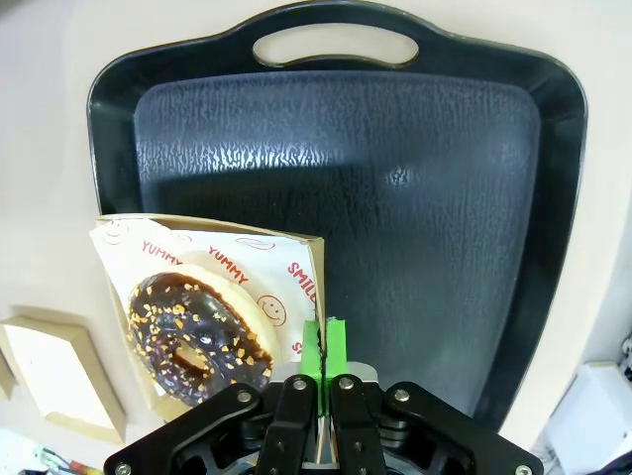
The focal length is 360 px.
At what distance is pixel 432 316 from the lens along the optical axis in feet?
0.765

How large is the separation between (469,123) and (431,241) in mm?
75

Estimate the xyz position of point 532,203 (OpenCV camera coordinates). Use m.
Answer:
(0.138, -0.022, 0.200)

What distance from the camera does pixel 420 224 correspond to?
20.9cm

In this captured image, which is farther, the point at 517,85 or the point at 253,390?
the point at 517,85

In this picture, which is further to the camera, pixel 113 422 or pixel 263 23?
pixel 113 422

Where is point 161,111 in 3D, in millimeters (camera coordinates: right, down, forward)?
(-93, -76, 194)

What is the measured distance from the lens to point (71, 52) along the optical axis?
0.589ft

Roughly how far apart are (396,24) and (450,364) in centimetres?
23.1

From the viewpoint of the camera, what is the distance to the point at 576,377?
134.0cm

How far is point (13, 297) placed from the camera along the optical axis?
0.867ft

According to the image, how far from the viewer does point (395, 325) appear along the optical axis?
0.777 feet

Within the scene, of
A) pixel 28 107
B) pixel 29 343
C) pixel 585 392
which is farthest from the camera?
pixel 585 392

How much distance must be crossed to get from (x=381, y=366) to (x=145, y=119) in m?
0.234

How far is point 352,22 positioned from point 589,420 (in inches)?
72.51

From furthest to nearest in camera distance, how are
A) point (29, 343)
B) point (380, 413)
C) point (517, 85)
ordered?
1. point (29, 343)
2. point (517, 85)
3. point (380, 413)

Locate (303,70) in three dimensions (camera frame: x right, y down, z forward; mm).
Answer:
(-7, -91, 182)

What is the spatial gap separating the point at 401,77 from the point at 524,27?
0.088 m

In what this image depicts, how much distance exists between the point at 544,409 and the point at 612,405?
1.392 meters

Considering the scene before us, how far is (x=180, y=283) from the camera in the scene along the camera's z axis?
0.143 meters

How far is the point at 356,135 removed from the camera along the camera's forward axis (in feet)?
0.633

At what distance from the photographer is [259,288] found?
5.98 inches

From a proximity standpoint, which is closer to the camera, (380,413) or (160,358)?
(380,413)
